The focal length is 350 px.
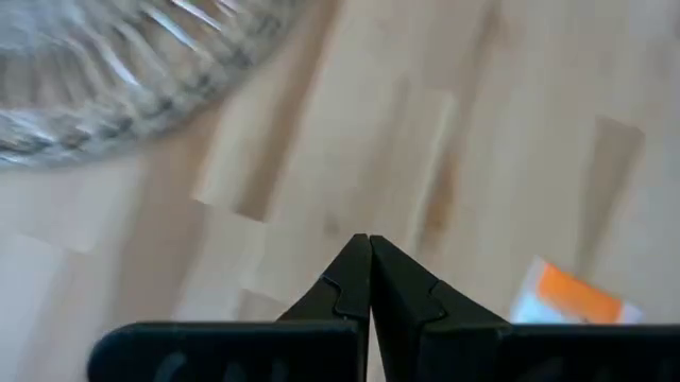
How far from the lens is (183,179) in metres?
0.199

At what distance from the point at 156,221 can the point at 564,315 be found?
0.246m

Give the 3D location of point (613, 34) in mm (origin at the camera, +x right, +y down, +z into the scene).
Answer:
(180, -106, 226)

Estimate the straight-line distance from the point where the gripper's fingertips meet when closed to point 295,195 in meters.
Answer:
0.102

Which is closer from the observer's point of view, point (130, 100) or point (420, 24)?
point (130, 100)

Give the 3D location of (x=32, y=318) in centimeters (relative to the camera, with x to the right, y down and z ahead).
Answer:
(-17.0, 6.8, 18.7)

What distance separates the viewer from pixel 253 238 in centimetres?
19.9

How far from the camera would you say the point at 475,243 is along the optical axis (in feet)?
0.681

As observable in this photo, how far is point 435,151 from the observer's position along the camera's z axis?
0.692ft

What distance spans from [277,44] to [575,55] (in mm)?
192

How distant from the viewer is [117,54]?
0.198 meters

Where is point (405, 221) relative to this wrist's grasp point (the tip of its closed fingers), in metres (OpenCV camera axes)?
(0.028, -0.003, 0.096)

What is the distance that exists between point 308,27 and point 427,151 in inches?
4.18

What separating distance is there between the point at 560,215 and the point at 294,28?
0.202m

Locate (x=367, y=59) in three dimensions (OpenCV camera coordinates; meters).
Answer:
(0.015, -0.083, 0.213)

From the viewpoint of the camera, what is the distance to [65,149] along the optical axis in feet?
0.640

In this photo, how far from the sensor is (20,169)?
193mm

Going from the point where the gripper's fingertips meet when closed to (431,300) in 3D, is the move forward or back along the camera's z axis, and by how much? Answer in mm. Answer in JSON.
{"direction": "back", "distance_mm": 44}

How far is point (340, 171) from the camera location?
0.675 ft

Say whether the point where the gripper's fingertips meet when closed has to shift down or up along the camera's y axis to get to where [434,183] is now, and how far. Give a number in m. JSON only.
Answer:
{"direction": "up", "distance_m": 0.026}

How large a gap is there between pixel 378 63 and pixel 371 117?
0.035 m

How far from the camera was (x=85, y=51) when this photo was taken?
197 mm

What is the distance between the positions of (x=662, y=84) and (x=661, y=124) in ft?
0.090
